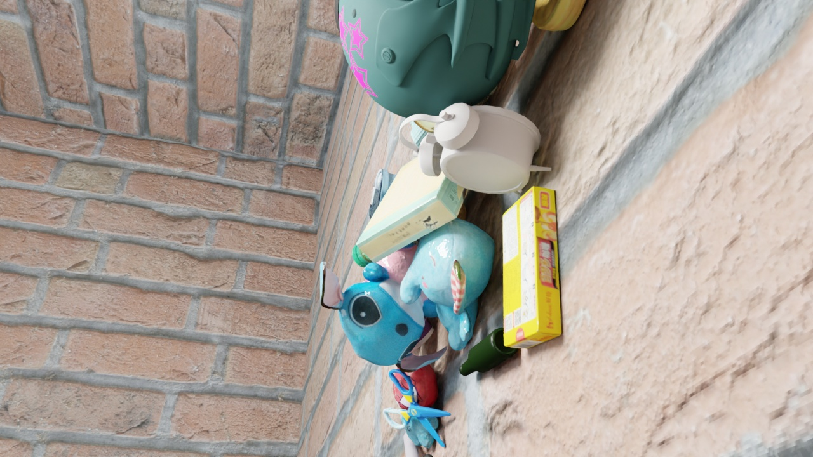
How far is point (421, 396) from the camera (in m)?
0.817
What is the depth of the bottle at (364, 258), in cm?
89.2
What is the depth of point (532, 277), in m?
0.579
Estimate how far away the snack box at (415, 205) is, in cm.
76.4
